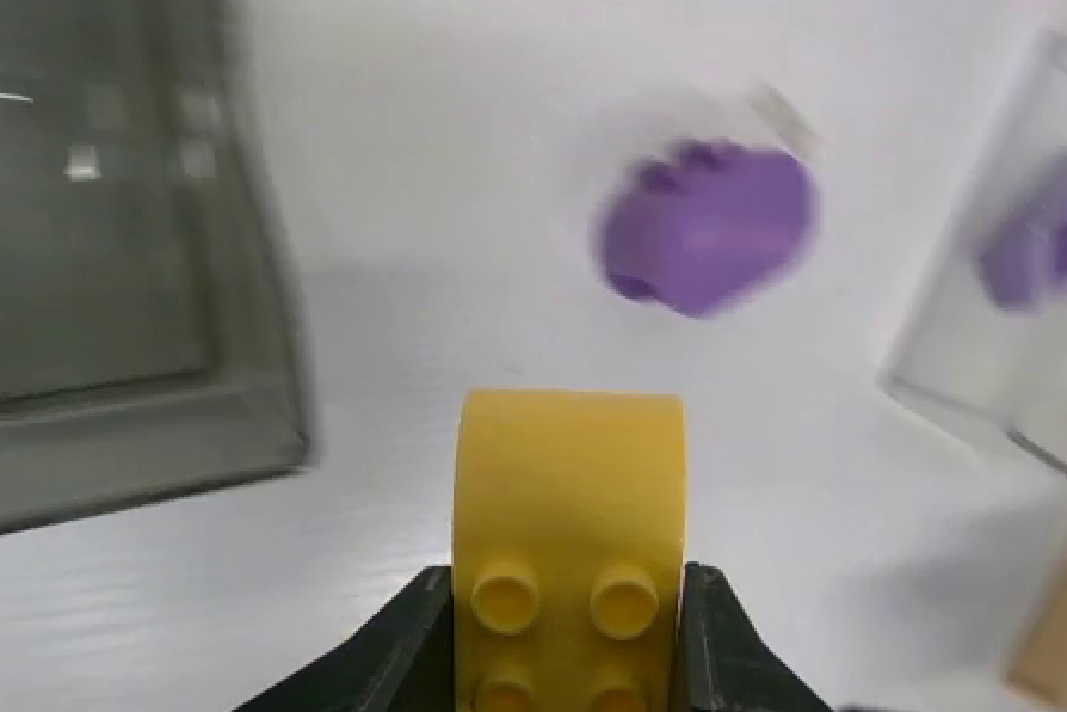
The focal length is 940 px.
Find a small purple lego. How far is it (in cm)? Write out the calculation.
Pixel: (714, 218)
Endpoints: (602, 228), (812, 228)
Apparent span = 812 - 602 = 210 px
Real span ≈ 6.5 cm
Depth = focal length × real span / apparent span = 940 × 6.5 / 210 = 29.1 cm
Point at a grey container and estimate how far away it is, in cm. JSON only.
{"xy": [68, 318], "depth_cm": 22.8}
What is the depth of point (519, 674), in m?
0.133
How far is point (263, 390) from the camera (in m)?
0.257
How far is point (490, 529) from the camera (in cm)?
12.9
